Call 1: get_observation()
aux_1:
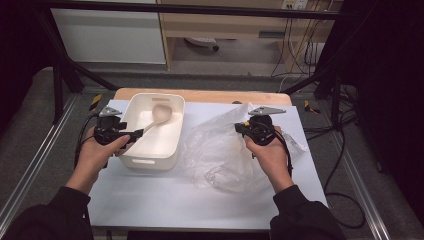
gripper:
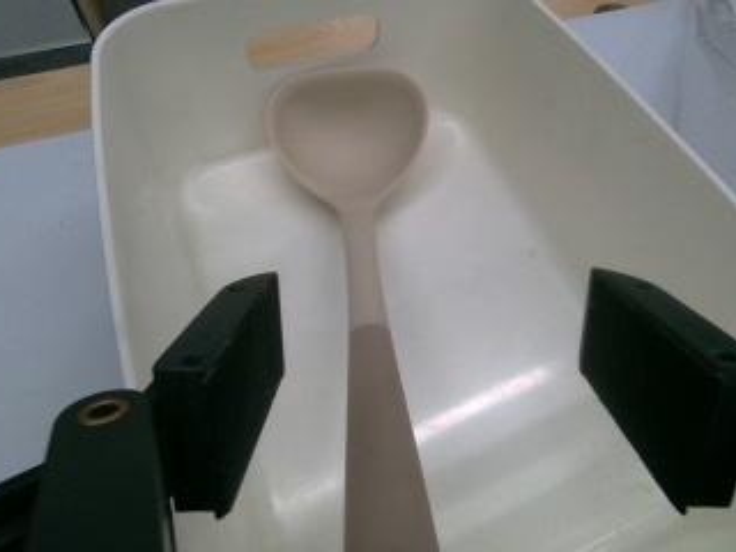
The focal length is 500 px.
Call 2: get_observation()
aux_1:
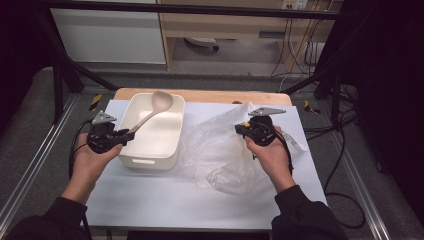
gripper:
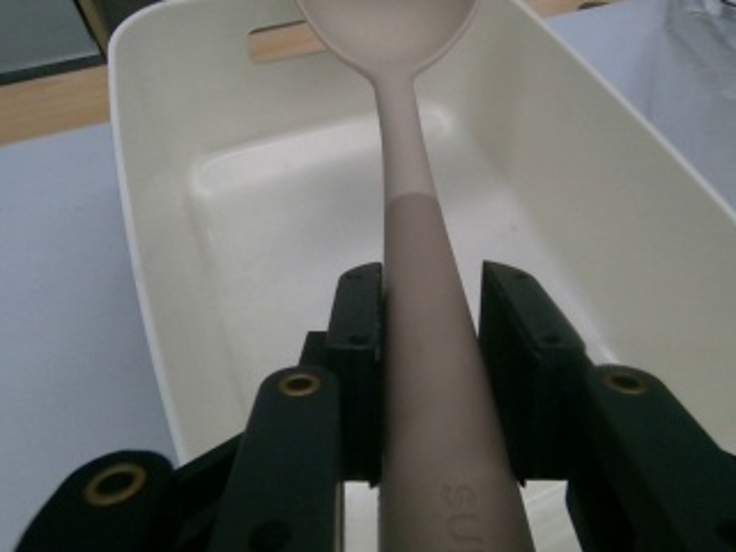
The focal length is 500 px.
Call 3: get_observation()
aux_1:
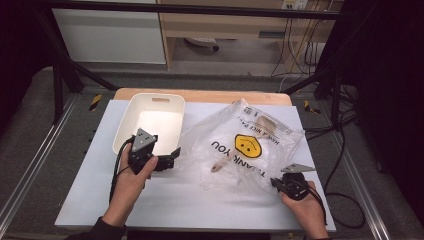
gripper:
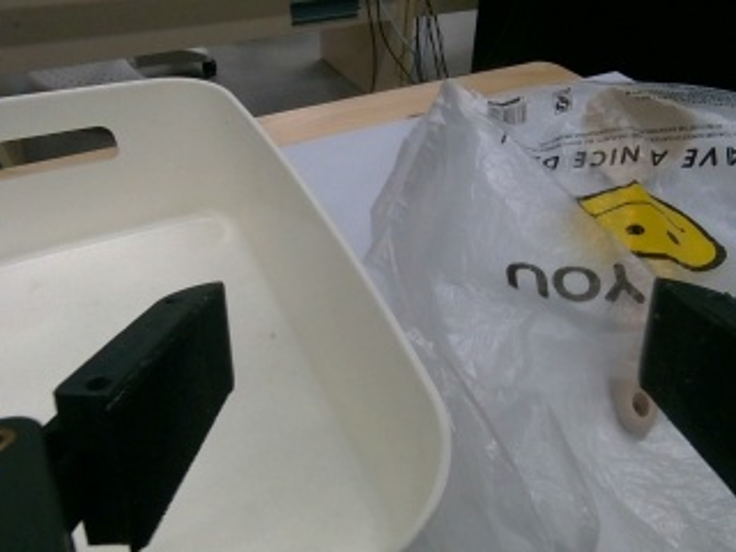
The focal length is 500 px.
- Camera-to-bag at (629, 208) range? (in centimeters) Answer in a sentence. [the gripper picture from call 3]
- The bag at (629, 208) lies at roughly 32.9 cm from the camera.
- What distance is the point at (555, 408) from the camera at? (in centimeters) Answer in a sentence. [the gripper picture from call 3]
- Looking through the camera, the point at (555, 408) is about 24.6 cm away.
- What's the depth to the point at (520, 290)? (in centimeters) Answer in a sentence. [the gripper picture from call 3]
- Along the camera's viewing axis, the point at (520, 290) is 30.2 cm out.
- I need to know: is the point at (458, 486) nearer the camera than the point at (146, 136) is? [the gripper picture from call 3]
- yes
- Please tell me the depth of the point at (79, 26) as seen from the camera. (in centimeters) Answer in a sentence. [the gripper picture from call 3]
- The z-distance from the camera to the point at (79, 26) is 118.3 cm.
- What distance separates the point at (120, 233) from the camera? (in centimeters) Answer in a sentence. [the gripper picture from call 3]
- The distance from the camera to the point at (120, 233) is 32.1 cm.
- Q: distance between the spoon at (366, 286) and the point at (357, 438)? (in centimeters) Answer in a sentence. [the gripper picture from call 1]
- The distance separating the spoon at (366, 286) and the point at (357, 438) is roughly 8.1 cm.
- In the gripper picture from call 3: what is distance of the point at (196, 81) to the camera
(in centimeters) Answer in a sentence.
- The point at (196, 81) lies at roughly 28.1 cm from the camera.
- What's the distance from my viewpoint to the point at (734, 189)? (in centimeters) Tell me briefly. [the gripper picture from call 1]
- The depth of the point at (734, 189) is 30.3 cm.
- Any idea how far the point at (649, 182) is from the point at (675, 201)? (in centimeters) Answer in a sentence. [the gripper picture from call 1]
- The distance from the point at (649, 182) to the point at (675, 201) is 1.4 cm.
